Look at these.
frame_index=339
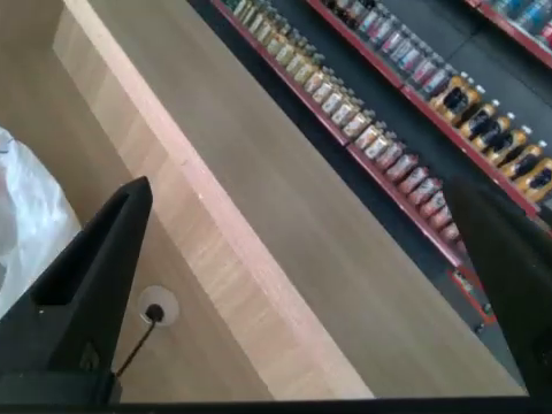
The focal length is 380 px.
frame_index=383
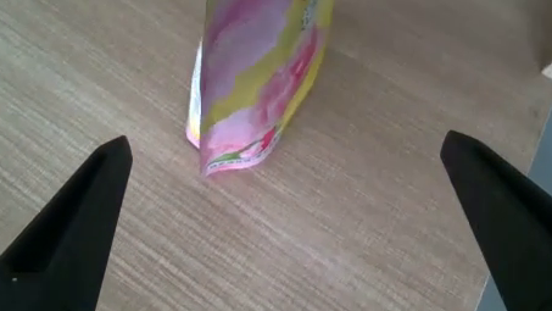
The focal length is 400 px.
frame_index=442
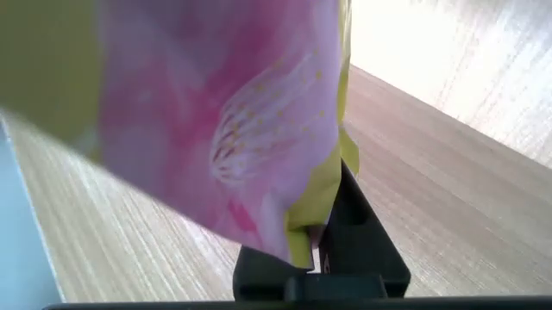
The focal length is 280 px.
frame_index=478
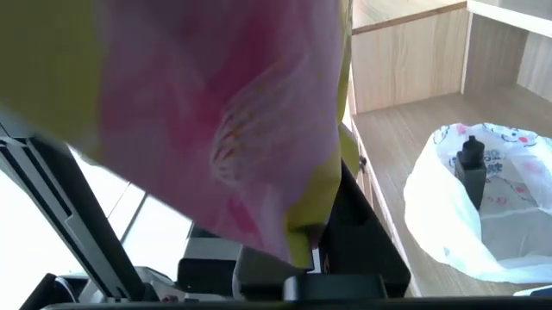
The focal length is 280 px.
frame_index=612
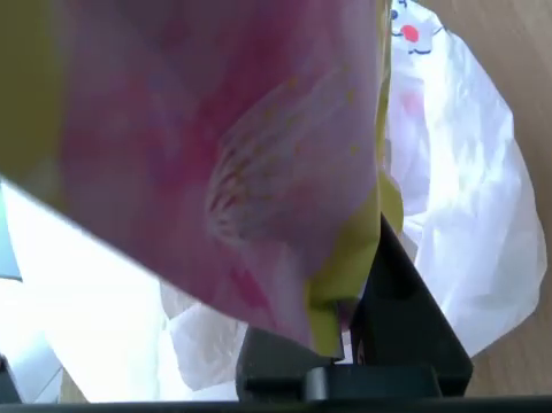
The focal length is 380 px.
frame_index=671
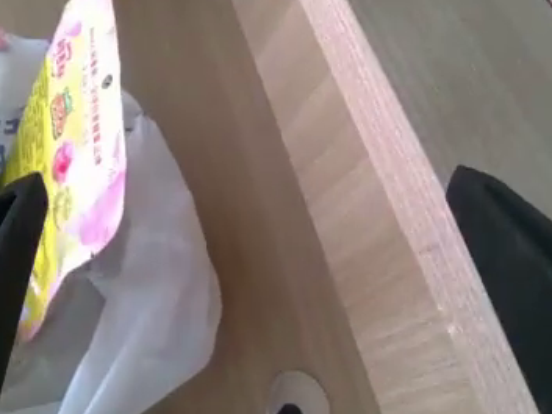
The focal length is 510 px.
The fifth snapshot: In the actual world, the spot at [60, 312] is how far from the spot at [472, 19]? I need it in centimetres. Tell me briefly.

Roughly 40.4 centimeters.

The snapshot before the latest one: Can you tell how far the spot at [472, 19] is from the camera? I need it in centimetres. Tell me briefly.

Looks like 34.7 centimeters.

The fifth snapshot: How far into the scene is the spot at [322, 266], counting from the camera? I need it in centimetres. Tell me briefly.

Approximately 8.0 centimeters.

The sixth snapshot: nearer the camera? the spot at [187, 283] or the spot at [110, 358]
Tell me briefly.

Should be the spot at [110, 358].

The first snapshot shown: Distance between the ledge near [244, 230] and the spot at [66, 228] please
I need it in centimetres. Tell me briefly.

Close to 23.5 centimeters.

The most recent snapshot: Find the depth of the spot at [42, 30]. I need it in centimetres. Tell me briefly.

Maybe 45.5 centimeters.

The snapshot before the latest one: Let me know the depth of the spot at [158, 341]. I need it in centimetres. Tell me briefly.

Maybe 18.8 centimeters.

